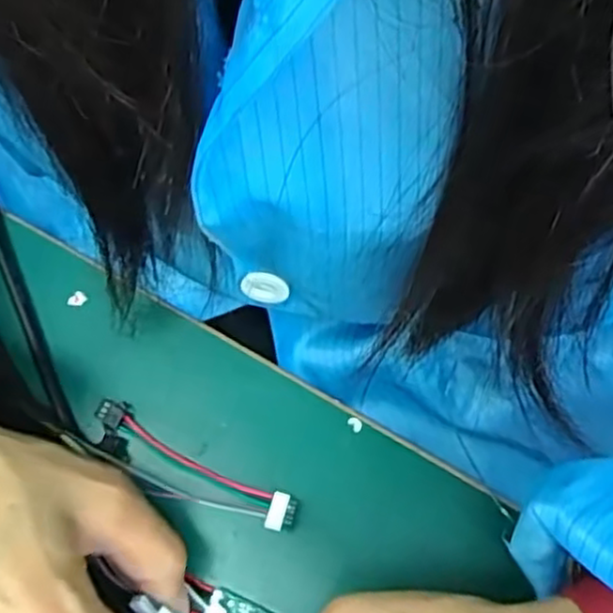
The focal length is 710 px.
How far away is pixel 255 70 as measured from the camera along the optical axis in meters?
0.16

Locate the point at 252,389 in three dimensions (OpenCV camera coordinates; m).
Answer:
(-0.023, 0.035, 0.302)

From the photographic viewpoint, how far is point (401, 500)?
28.0cm

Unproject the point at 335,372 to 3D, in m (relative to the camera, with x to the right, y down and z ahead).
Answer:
(0.014, 0.032, 0.343)

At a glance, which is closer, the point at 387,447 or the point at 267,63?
the point at 267,63

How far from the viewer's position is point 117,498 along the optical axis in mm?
238

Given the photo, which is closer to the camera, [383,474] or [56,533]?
[56,533]

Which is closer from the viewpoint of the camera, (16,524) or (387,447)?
(16,524)

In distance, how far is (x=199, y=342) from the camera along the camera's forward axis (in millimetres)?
309

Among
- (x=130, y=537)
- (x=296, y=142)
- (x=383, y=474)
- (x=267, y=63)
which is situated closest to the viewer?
(x=267, y=63)

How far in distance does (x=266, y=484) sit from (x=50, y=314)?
122 mm

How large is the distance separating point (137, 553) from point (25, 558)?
4.6 cm

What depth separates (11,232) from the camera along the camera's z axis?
0.33 meters

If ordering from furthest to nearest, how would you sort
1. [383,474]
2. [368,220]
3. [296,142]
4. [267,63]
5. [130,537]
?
1. [383,474]
2. [130,537]
3. [368,220]
4. [296,142]
5. [267,63]

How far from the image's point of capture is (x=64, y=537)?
0.22 metres

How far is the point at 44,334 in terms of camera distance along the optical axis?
1.019 feet

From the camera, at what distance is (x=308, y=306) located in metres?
0.29

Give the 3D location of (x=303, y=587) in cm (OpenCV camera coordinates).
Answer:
(-0.1, 10.7, 27.1)

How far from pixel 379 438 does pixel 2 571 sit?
14.9 centimetres

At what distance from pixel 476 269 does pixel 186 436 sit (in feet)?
0.47

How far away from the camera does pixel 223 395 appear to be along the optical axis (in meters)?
0.30

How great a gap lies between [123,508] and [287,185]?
12.4 centimetres

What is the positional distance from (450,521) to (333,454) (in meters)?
0.05
